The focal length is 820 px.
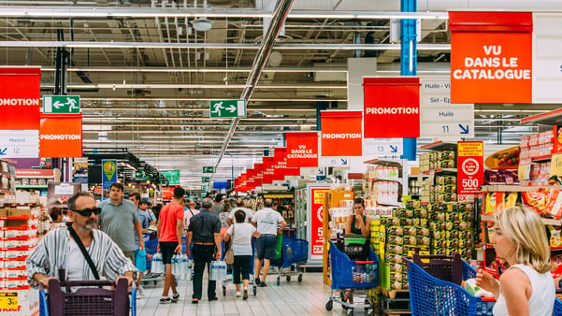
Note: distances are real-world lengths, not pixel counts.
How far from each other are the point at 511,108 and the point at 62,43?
677 inches

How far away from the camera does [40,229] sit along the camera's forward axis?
484 inches

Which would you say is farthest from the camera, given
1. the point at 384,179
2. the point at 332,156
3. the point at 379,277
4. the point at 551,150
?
the point at 332,156

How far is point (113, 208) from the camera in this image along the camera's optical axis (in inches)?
426

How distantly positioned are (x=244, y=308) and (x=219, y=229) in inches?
51.7

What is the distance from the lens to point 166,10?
13.3 meters

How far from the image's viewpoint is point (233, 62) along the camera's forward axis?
23.7m

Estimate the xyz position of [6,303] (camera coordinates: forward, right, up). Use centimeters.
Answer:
(1041, -358, -189)

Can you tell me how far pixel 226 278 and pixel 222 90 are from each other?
43.5 ft

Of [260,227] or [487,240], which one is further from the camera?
[260,227]

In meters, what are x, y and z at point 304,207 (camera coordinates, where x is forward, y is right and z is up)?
(20.34, 0.58, -1.23)

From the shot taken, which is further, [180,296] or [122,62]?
[122,62]

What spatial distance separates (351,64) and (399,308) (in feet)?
23.3

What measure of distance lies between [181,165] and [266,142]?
48.7 ft

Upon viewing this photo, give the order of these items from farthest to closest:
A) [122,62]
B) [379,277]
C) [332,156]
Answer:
[122,62]
[332,156]
[379,277]

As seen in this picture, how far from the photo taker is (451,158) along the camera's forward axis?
1014 cm

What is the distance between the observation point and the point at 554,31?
9658 mm

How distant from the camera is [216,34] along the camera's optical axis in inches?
766

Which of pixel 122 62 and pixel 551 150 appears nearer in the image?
pixel 551 150

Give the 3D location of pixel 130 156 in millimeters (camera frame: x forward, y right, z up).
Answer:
(28308, -5251, 42)

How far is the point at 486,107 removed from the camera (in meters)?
29.3

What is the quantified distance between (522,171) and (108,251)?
5019mm

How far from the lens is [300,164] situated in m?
21.4
